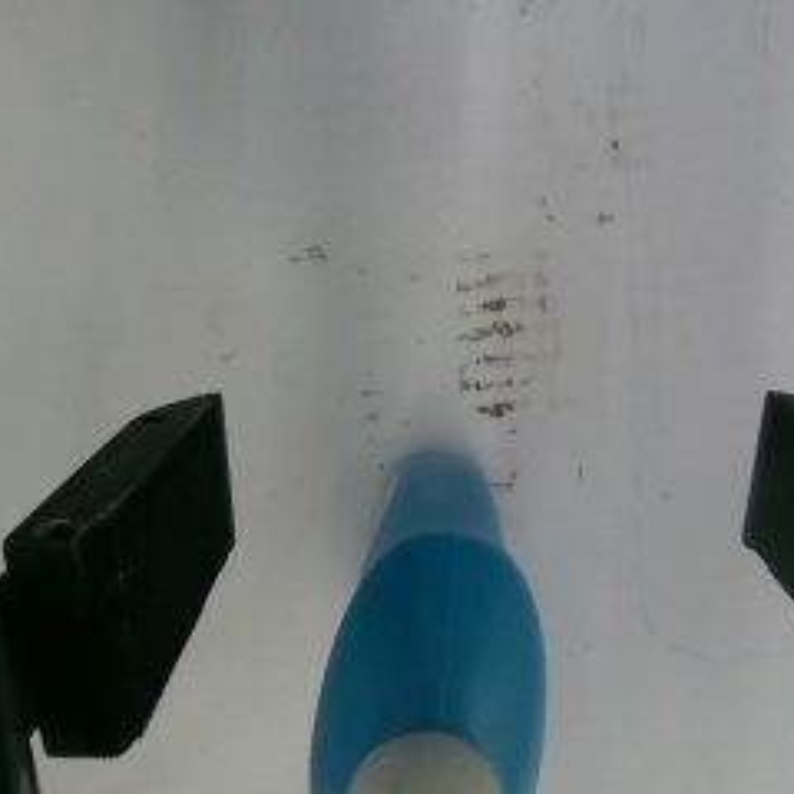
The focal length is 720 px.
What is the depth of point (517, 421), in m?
0.313
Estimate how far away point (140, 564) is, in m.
0.077
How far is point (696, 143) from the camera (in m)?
0.303
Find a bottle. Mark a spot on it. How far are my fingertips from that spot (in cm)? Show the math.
Where the fingertips would meet: at (479, 451), depth ≈ 11.2 cm
Bottle: at (431, 636), depth ≈ 15.5 cm
Ahead = object depth - fingertip depth = 15.5 - 11.2 = 4.3 cm
Right of the fingertips ≈ -0.7 cm
Down from the fingertips ≈ 4.3 cm
Straight-line distance = √(ahead² + right² + down²) = √(4.3² + (-0.7)² + 4.3²) = 6.1 cm
